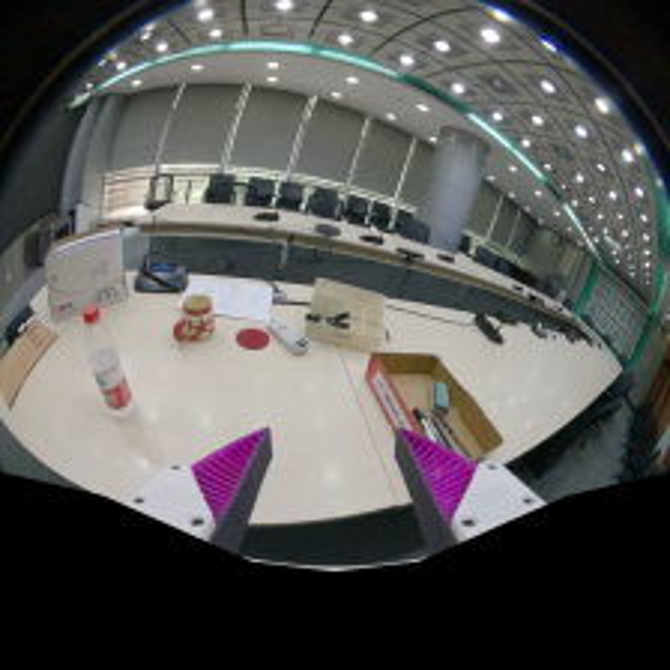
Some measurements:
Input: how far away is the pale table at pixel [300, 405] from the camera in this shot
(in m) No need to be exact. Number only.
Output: 0.5
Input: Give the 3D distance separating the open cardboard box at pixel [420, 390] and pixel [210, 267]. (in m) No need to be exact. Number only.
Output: 2.1
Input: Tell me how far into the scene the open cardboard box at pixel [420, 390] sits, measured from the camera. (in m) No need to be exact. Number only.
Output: 0.7
